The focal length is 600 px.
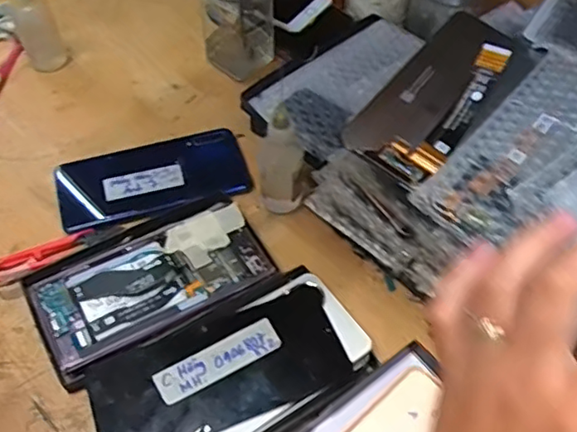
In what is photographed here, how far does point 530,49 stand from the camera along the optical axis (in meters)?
0.411

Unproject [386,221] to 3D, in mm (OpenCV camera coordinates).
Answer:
(67, 4, 410)

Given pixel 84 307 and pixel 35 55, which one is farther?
pixel 35 55

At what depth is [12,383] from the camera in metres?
0.403

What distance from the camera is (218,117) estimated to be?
1.820 feet

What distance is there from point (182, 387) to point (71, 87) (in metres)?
0.332

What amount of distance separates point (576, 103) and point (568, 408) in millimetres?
214

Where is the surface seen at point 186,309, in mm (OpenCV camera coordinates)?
(-73, 67, 426)

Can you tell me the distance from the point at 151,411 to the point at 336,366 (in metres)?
0.122

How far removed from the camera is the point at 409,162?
352 mm

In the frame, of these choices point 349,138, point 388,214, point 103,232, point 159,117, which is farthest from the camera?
point 159,117

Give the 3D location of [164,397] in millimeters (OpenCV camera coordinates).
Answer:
(-79, 116, 382)

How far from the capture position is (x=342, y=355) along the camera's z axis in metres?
0.407

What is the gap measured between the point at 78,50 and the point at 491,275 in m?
0.494

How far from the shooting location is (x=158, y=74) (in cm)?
59.4

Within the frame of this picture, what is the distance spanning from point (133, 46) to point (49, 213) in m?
0.218

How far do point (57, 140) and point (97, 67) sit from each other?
0.106 metres

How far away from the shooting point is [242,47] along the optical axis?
0.578m

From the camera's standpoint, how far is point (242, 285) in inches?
17.37

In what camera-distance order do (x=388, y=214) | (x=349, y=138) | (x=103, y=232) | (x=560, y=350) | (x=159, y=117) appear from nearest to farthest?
(x=560, y=350), (x=349, y=138), (x=388, y=214), (x=103, y=232), (x=159, y=117)

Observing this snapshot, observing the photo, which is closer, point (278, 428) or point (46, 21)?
point (278, 428)

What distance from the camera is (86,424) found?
1.275 ft
